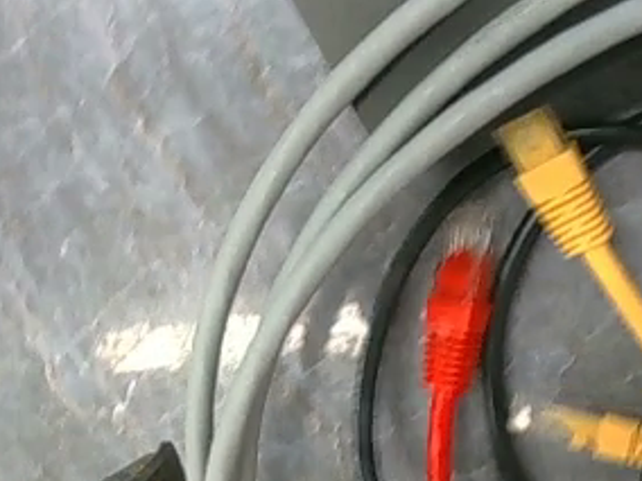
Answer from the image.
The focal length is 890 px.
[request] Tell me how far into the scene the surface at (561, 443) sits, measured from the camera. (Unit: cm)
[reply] Maybe 21.3 centimeters.
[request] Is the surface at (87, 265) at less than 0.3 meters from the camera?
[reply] Yes
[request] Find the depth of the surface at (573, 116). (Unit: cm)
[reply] The depth is 20.0 centimeters.
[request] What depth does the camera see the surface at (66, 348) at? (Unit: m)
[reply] About 0.245 meters.
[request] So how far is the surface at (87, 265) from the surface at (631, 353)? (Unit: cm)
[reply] 14.1 centimeters
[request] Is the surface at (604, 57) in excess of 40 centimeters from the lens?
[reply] No
